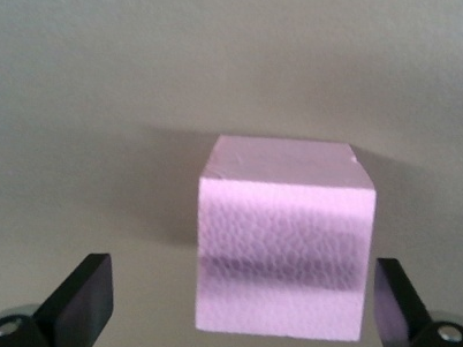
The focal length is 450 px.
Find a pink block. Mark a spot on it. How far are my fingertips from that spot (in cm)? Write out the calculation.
Where the fingertips would meet: pixel (243, 279), depth ≈ 16.4 cm
Pink block: pixel (287, 206), depth ≈ 14.8 cm
Ahead = object depth − fingertip depth = 14.8 − 16.4 = -1.6 cm
Right of the fingertips ≈ 1.5 cm
Down from the fingertips ≈ -3.1 cm
Straight-line distance = √(ahead² + right² + down²) = √((-1.6)² + 1.5² + (-3.1)²) = 3.8 cm
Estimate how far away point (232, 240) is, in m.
0.151
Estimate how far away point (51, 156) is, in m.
0.212
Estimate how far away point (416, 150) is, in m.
0.208
